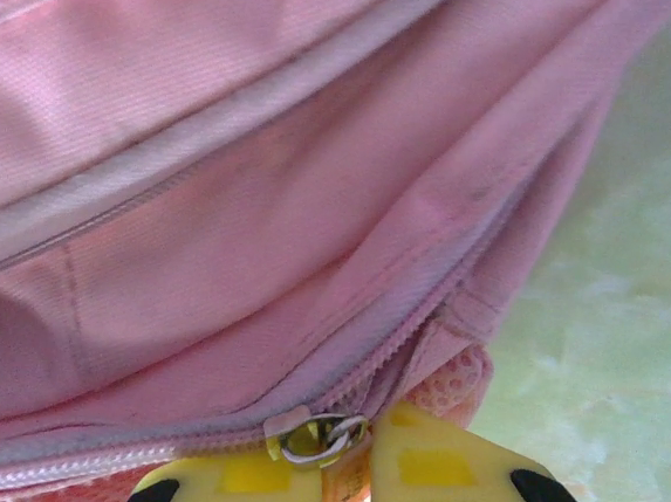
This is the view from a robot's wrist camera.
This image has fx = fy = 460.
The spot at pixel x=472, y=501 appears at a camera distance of 5.9 centimetres.
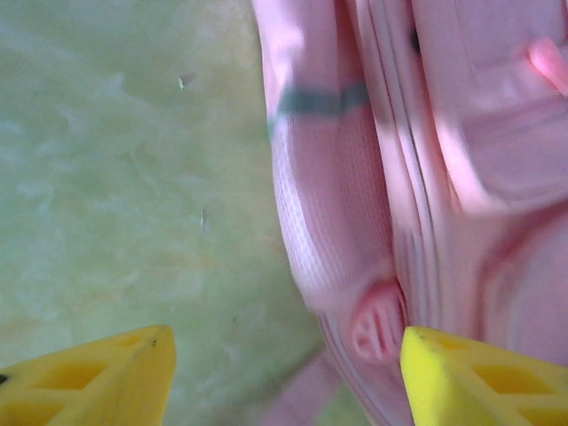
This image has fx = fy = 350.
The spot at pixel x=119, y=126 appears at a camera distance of 14.1 centimetres.
